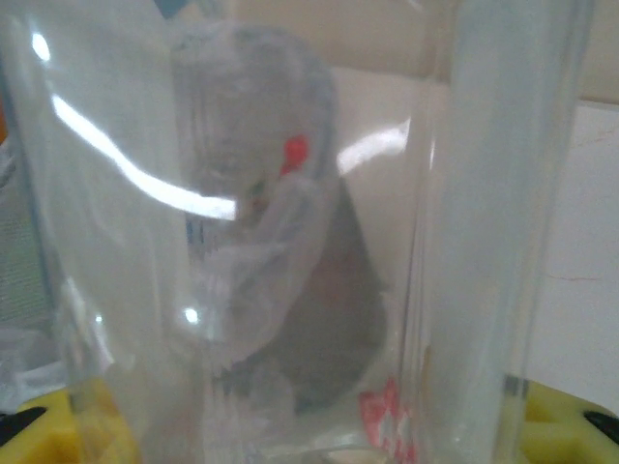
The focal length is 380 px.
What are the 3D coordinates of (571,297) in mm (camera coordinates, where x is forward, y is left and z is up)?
(358, -250, -62)

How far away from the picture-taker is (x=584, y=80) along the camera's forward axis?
464 millimetres

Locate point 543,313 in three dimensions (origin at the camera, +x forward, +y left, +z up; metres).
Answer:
(0.359, -0.224, -0.078)

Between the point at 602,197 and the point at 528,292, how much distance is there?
131 mm

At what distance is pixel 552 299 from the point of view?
0.362 m

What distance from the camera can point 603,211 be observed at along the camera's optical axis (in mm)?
388

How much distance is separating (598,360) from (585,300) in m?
0.055

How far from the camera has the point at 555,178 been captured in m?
0.426

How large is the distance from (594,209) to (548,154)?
81 mm

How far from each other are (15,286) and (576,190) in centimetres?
52.1

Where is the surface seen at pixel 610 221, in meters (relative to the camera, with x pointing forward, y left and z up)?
(0.380, -0.306, 0.010)

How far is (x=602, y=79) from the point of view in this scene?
45.3cm

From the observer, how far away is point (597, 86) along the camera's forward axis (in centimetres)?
46.1

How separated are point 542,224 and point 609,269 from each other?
7.4 cm

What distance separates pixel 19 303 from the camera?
0.827ft

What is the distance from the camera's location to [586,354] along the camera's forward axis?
13.01 inches

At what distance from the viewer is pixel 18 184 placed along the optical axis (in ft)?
0.952
